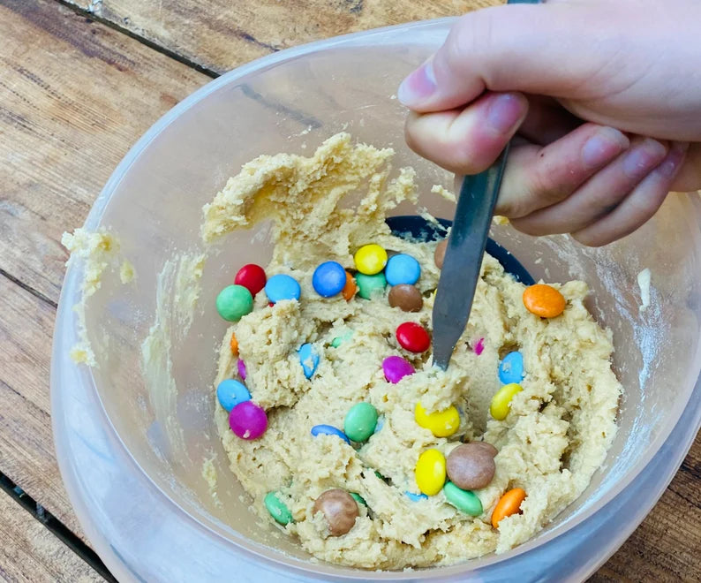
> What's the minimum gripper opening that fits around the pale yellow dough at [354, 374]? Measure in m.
0.155
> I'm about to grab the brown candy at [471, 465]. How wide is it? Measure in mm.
15
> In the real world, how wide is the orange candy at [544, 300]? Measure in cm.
1.5
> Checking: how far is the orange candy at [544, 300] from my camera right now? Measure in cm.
35.9
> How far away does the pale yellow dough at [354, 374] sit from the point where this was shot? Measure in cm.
36.3
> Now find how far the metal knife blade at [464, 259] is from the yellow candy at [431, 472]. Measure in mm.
73
